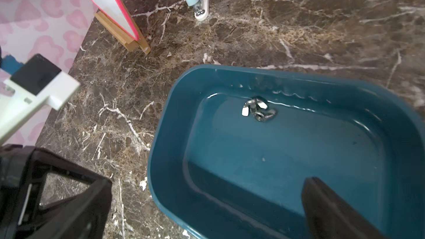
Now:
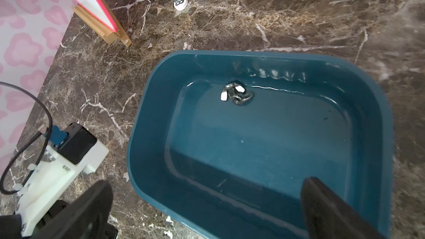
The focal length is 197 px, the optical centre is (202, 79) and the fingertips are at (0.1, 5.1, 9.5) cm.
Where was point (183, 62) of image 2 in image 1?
[204, 75]
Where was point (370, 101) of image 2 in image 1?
[410, 132]
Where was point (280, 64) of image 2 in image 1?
[306, 85]
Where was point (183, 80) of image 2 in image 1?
[203, 92]
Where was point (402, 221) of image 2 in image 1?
out of view
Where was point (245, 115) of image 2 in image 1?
[268, 133]
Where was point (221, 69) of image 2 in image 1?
[243, 83]
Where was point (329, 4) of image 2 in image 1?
[359, 22]
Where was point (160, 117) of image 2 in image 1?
[180, 128]
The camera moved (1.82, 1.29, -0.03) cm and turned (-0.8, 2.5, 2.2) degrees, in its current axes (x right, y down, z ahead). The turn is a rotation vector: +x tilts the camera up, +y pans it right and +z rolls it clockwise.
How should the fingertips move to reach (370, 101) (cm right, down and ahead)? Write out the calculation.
Match in image 1: (410, 132)
Lens distortion: small
Corrected for the turn = (410, 132) rotated by (0.8, -2.5, -2.2) degrees = (394, 119)
Shift in x = 394 - 370 = 24 px
Pixels from centre = 394 - 202 = 192 px
Depth = (focal length × move right - pixels from centre × move ahead) / shift = (197 × 1.82 - 192 × (-0.03)) / 24 = (358.54 - (-5.76)) / 24 = 364.3 / 24 = 15.2 cm
Right of the camera ≈ 13.0 cm
Down from the camera ≈ 1.5 cm
Offset = (right, down, depth) - fingertips = (13.0, 1.5, 15.2) - (0.1, 5.1, 9.5) = (12.9, -3.6, 5.7) cm
Between the fingers? no
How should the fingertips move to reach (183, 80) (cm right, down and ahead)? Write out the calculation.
Match in image 1: (203, 92)
Lens distortion: small
Corrected for the turn = (203, 92) rotated by (0.8, -2.5, -2.2) degrees = (195, 89)
Shift in x = 195 - 183 = 12 px
Pixels from centre = 195 - 202 = -7 px
Depth = (focal length × move right - pixels from centre × move ahead) / shift = (197 × 1.82 - (-7) × (-0.03)) / 12 = (358.54 - 0.21) / 12 = 358.33 / 12 = 29.9 cm
Right of the camera = (x - centre x) × depth / focal length = (183 - 202) × 29.9 / 197 = -2.9 cm
Down from the camera = (y - centre y) × depth / focal length = (80 - 79) × 29.9 / 197 = 0.2 cm
Offset = (right, down, depth) - fingertips = (-2.9, 0.2, 29.9) - (0.1, 5.1, 9.5) = (-3.0, -4.9, 20.4) cm
Between the fingers? no
